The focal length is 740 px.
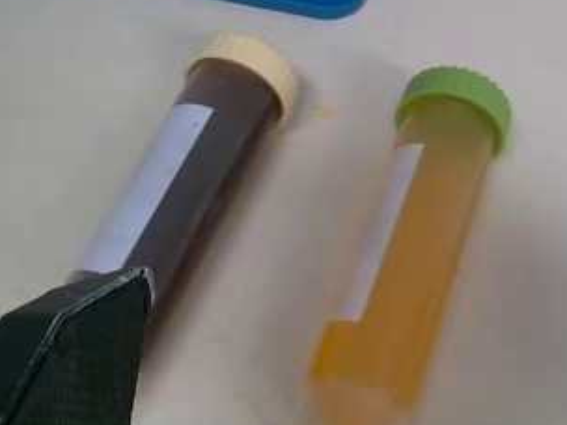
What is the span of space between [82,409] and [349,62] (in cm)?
20.7

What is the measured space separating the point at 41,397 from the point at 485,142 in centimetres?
16.8

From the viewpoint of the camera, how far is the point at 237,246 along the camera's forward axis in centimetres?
22.3

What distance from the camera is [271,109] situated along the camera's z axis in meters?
0.234

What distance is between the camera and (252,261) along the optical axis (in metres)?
0.220

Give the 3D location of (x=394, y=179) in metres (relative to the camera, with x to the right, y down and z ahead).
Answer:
(0.031, -0.009, 0.203)

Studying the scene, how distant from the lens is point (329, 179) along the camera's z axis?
0.775 feet

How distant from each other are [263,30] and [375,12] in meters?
0.043

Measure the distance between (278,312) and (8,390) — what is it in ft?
0.483

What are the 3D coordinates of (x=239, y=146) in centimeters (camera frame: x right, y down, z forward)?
(-1.2, -1.9, 22.0)

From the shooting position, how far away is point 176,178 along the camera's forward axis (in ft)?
0.676

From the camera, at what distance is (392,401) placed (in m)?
0.169

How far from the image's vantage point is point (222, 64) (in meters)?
0.232

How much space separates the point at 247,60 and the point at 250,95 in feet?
0.040

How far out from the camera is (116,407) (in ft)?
0.286

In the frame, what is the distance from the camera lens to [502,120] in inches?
8.36

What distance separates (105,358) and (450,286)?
0.125m

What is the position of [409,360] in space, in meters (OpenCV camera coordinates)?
(0.030, 0.036, 0.175)
